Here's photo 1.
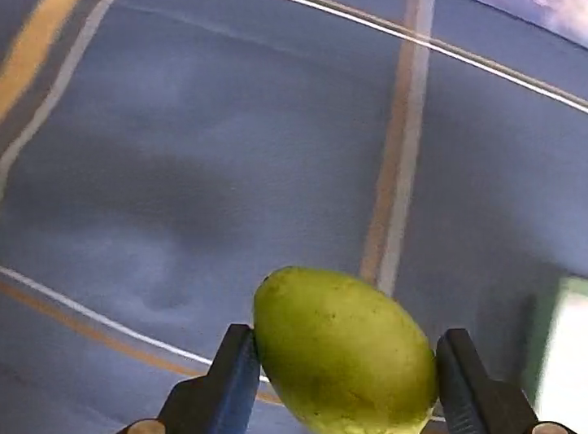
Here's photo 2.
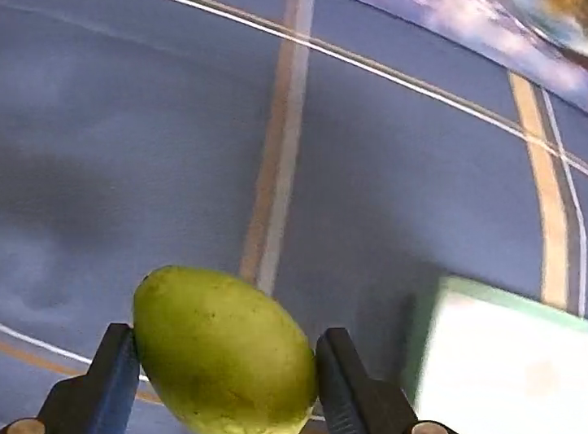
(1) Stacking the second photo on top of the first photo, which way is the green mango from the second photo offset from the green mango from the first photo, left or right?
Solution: Left
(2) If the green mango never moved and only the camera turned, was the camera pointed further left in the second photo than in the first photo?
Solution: No
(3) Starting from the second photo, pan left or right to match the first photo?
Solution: Left
